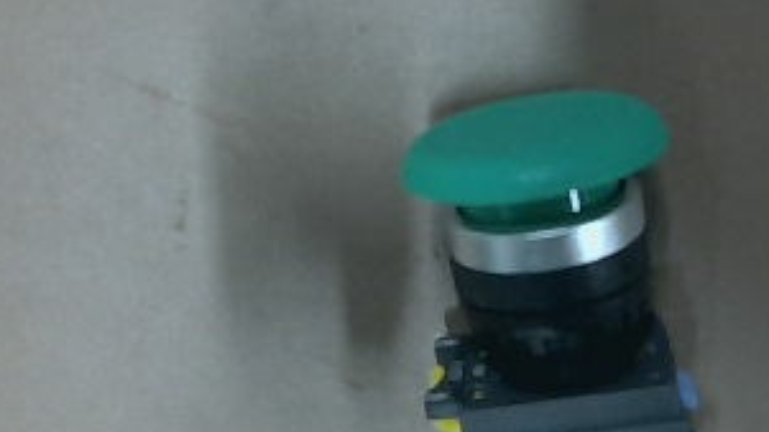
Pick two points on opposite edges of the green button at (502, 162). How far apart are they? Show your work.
True size ≈ 3.7 cm
Edge pixels: (404, 179), (669, 135)
Size in pixels = √((669 - 404)² + (179 - 135)²) = 269 px
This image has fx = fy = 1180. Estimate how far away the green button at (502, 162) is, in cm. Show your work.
Distance from the camera = focal length · true size / size in pixels = 1180 · 3.7 / 269 = 16.2 cm
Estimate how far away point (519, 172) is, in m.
0.158
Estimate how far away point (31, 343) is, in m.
0.198
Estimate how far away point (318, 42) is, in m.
0.187
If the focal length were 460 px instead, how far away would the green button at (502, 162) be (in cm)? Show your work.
Distance from the camera = focal length · true size / size in pixels = 460 · 3.7 / 269 = 6.3 cm
